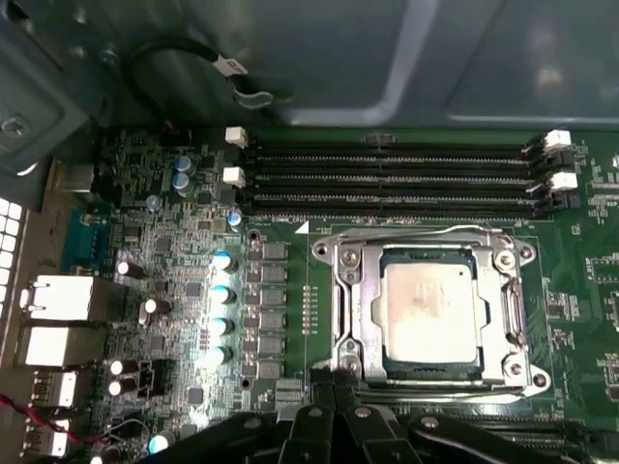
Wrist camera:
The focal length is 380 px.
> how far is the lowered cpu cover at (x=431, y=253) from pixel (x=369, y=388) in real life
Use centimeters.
Roughly 6.6 centimeters.
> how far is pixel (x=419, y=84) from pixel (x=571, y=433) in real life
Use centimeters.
Roughly 15.5 centimeters.
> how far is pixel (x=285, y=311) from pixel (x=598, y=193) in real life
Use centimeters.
Roughly 16.0 centimeters.
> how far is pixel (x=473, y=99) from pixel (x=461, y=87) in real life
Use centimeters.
Roughly 1.2 centimeters.
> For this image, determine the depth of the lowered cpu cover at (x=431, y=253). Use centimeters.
Roughly 17.5 centimeters from the viewpoint.
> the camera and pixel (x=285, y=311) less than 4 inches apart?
Nope
